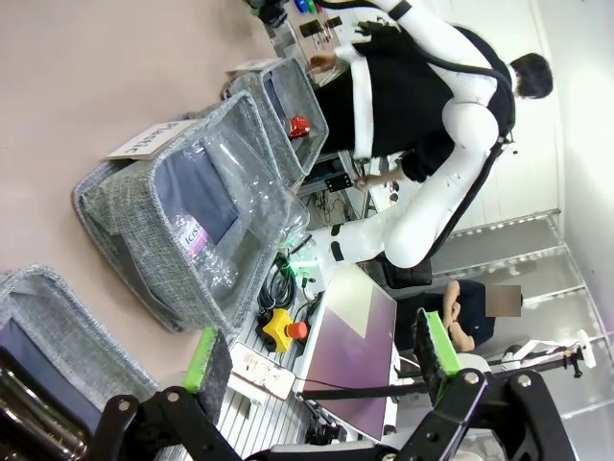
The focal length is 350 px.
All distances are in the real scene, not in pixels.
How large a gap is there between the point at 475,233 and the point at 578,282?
1.40 m

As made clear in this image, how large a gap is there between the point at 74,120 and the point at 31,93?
0.07 m

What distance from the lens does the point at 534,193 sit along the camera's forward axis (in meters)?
3.20

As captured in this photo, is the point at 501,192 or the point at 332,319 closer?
the point at 332,319

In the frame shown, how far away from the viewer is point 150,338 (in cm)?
37.5

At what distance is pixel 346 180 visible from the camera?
217.0 centimetres

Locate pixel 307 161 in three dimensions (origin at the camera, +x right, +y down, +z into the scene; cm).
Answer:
(0.1, -16.0, 74.7)

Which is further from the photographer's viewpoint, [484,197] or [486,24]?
[484,197]

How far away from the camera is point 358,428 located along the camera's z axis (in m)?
0.87

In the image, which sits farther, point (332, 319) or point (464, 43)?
point (332, 319)

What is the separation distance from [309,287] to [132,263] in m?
0.74

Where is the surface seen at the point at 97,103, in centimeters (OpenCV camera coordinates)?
(-25.9, -16.3, 35.4)

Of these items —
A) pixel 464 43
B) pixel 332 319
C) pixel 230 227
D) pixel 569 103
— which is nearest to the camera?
pixel 230 227

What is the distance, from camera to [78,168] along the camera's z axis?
32.2 cm

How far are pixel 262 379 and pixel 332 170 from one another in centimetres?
173.2

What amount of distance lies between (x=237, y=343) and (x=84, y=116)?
0.53m

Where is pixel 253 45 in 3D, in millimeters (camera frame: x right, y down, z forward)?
(-134, -477, 781)

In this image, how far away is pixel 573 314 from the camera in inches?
94.16

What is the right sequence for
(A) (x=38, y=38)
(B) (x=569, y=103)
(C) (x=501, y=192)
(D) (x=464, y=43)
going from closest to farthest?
(A) (x=38, y=38) < (D) (x=464, y=43) < (B) (x=569, y=103) < (C) (x=501, y=192)

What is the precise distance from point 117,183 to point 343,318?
0.92 metres

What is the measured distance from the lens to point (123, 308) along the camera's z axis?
0.35m

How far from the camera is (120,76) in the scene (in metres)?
0.39

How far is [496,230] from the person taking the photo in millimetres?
3619
